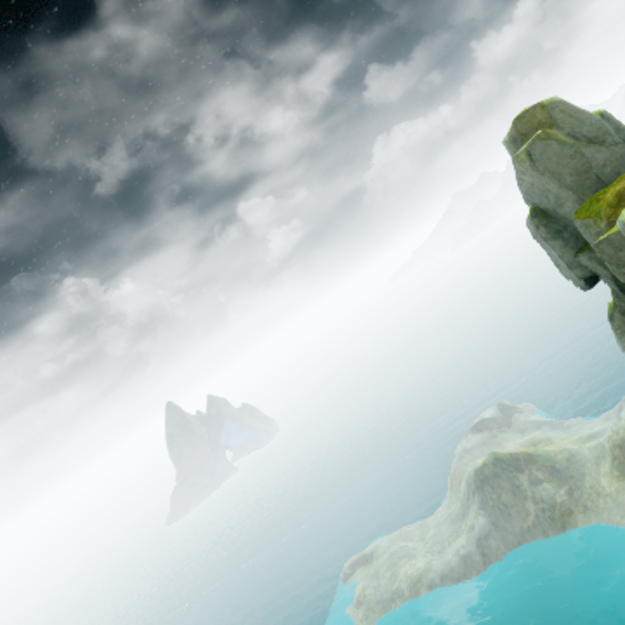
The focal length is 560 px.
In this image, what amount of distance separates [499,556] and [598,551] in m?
9.47

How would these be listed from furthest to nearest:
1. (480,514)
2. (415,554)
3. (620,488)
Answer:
1. (415,554)
2. (480,514)
3. (620,488)

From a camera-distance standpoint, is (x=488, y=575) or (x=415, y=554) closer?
(x=488, y=575)

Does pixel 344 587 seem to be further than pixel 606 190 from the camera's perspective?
Yes

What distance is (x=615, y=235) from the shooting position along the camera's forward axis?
14256 mm

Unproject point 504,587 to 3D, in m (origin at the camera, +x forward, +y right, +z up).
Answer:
(56.95, 17.74, -25.27)

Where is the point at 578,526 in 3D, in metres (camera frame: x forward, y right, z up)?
(55.39, 24.16, -19.09)

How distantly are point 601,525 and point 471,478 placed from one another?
14.5 meters

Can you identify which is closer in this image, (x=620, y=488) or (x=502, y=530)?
(x=620, y=488)

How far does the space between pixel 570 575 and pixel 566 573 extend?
42cm

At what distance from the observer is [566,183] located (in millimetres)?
17744

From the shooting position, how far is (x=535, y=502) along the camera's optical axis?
58.8 metres

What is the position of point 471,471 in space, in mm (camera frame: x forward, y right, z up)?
(66048, 17494, -17169)

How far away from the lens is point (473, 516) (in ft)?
208

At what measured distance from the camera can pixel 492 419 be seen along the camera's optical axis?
78.9m

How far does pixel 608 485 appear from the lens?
54.8 meters

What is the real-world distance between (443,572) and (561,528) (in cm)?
1282

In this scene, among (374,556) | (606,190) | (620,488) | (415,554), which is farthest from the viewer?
(374,556)

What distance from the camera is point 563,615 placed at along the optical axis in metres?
51.8

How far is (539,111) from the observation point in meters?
18.8

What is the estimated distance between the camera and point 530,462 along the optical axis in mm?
61436

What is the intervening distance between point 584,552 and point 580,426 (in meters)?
20.4

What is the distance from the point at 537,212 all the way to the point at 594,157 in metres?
2.60
